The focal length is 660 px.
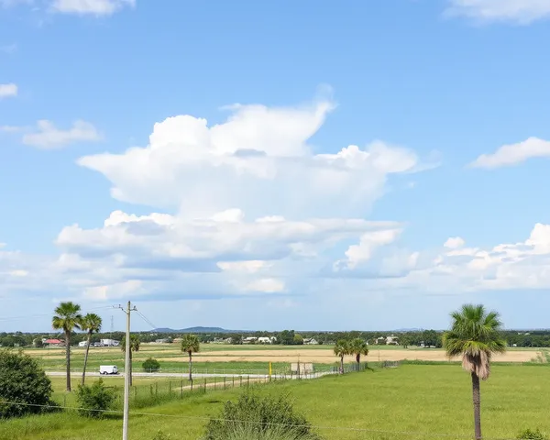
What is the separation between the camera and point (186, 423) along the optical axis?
163 feet

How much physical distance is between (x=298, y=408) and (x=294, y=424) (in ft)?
97.2

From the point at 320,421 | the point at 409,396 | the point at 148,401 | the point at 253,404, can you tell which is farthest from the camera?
the point at 409,396

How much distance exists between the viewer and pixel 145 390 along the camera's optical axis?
73812 millimetres

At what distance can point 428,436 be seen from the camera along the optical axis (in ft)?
143

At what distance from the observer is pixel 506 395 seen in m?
73.4

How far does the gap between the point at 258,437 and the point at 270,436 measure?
1.91 feet

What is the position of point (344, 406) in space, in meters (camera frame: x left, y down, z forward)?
(-6.34, 17.09, 60.31)

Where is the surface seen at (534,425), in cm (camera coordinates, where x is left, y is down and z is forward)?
(-1938, 1535, 4909)

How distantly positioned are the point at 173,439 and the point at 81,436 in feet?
23.7

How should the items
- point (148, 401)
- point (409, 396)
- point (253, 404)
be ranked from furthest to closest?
point (409, 396) → point (148, 401) → point (253, 404)

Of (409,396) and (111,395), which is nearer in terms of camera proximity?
(111,395)

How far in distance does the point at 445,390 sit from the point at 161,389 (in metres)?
34.2

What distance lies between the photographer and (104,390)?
56375mm

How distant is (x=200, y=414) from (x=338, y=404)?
14.6 m

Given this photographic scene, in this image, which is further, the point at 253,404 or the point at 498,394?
the point at 498,394

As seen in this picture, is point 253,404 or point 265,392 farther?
point 265,392

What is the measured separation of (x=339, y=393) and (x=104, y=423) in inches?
1213

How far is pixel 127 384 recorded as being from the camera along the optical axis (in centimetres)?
3291

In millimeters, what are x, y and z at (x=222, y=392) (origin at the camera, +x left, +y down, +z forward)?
(5495, 18015, 68625)

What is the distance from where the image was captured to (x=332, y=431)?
45375mm

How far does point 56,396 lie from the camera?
2884 inches

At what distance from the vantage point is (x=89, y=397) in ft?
177
